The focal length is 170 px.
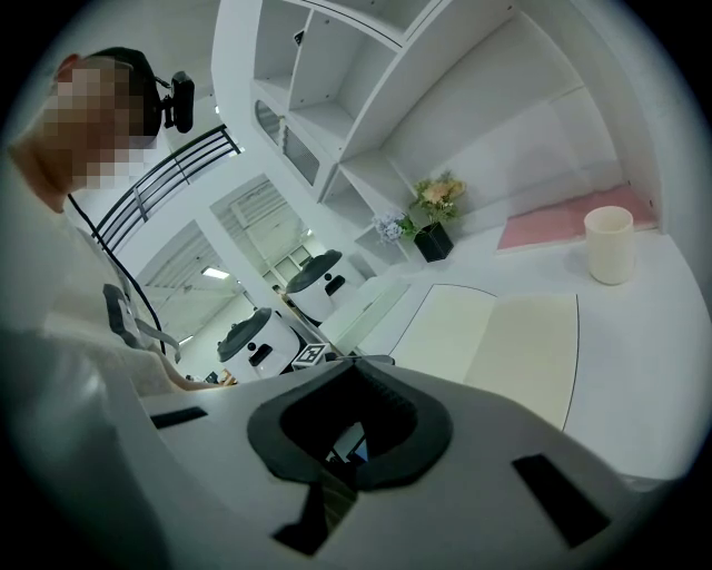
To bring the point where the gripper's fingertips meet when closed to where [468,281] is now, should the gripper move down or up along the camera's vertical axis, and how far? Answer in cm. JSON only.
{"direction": "up", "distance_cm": 5.0}

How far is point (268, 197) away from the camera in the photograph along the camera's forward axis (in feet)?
8.24

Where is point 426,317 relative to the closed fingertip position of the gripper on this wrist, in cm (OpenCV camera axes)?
(18.1, 4.1, 28.8)

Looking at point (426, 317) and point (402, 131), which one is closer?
point (426, 317)

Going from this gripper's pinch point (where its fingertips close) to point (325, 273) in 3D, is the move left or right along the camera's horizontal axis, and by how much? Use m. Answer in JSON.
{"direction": "left", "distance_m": 0.209}

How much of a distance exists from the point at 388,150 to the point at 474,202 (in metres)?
0.40

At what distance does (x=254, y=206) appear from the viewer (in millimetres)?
2414

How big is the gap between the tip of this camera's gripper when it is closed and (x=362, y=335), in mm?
417

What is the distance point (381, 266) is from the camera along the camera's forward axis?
0.89 meters

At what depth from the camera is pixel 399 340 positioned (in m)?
0.40

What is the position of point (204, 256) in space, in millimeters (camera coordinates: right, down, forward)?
(-2893, -442, 2554)

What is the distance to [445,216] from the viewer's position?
0.54m

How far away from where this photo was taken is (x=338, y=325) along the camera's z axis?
0.56m

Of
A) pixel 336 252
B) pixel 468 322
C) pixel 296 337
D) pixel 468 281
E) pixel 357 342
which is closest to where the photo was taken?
pixel 468 322

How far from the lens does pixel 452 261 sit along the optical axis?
52.3 centimetres

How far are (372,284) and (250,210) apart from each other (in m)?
2.82

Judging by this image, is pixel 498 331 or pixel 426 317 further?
pixel 426 317

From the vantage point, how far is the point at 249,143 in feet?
4.81

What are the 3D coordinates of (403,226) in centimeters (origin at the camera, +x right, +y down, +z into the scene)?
(15.1, -17.1, 51.6)

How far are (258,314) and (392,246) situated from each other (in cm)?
97.8

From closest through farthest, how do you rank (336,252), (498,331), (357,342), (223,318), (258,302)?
1. (498,331)
2. (357,342)
3. (336,252)
4. (258,302)
5. (223,318)

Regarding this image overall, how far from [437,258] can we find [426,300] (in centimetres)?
21.9

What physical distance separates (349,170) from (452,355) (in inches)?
24.62

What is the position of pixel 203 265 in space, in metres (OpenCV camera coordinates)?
(-3.115, -0.291, 2.730)

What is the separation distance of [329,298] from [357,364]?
3.559 feet

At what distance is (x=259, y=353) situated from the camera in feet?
3.04
